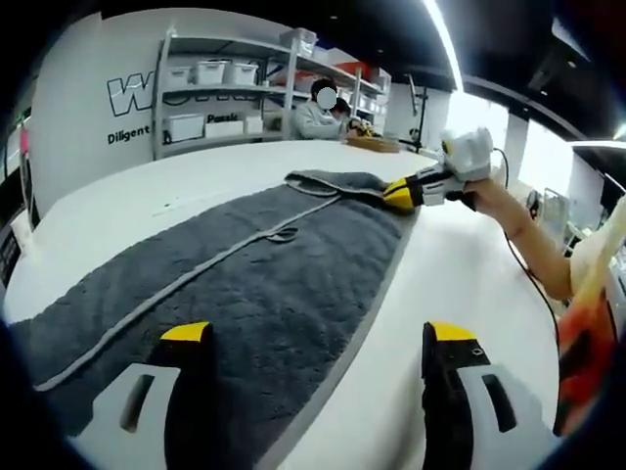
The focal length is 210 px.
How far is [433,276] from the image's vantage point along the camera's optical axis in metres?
0.200

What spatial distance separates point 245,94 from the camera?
2.207 meters

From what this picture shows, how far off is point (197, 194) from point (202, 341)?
1.049 ft

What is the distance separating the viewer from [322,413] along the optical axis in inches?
3.36

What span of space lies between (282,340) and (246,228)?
145mm

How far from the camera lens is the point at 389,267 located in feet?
0.672

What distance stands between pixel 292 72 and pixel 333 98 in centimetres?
92.6

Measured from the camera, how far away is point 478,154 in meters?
0.208

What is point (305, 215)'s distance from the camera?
0.280 meters

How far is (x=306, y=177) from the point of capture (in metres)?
0.355

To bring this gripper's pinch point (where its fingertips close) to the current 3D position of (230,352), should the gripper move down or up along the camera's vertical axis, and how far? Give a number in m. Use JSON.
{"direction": "down", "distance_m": 0.024}

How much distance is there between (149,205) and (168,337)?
319mm

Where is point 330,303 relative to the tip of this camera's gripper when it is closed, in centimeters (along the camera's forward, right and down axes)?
(3.3, 1.3, 0.3)

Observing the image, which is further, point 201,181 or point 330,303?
point 201,181

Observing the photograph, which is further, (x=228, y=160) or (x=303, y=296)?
(x=228, y=160)

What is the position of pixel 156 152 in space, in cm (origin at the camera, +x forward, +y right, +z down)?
(168.8, -181.8, -92.8)

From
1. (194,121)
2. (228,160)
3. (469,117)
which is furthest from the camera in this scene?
(469,117)

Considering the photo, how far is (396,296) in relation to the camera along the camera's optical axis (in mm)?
174

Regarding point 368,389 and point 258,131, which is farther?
point 258,131

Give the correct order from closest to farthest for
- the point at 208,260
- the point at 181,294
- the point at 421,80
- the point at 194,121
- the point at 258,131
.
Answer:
the point at 181,294 < the point at 208,260 < the point at 194,121 < the point at 258,131 < the point at 421,80

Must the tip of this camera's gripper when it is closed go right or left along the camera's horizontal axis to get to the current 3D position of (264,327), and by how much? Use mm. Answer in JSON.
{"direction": "left", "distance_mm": 34}

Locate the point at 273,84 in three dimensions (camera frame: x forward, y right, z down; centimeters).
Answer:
(223.4, -58.9, -201.8)

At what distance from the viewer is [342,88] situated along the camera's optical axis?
9.641ft

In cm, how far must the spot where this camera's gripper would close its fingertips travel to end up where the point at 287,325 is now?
2.5

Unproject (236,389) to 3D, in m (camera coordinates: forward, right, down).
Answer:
(0.088, -0.046, 0.088)

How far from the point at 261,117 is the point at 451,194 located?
9.144ft

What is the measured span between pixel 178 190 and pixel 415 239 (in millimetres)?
430
